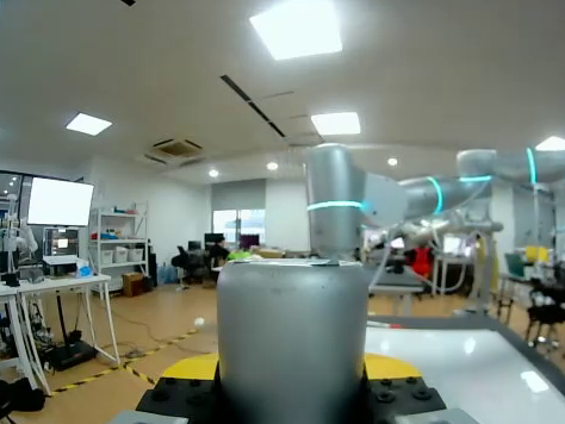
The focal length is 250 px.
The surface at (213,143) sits 4.0 meters from the camera.
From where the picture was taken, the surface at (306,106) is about 2.9 meters away.
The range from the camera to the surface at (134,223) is 4.5 meters.
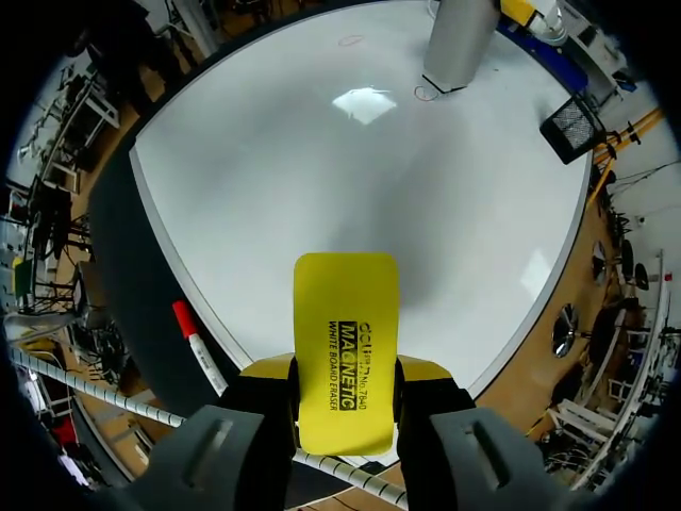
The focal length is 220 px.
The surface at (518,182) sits 0.2 meters from the camera.
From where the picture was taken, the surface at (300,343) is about 0.1 meters away.
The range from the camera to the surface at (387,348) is 0.1 meters.
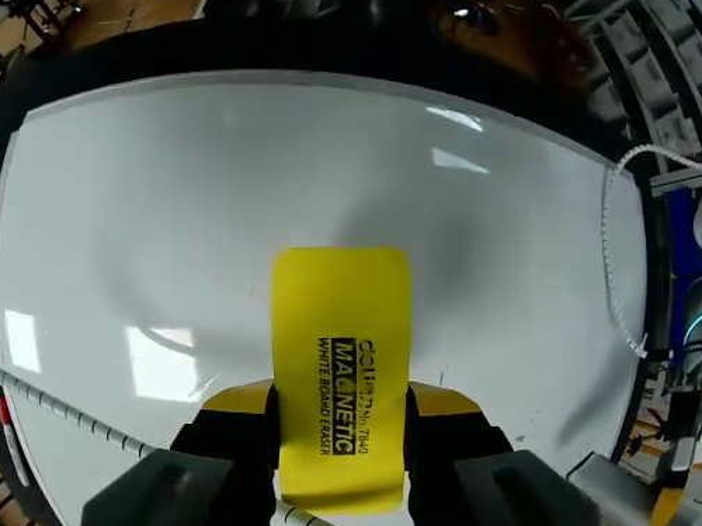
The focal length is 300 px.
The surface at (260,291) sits 0.2 meters from the camera.
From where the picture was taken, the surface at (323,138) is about 0.2 meters away.
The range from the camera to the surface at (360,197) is 0.2 meters.
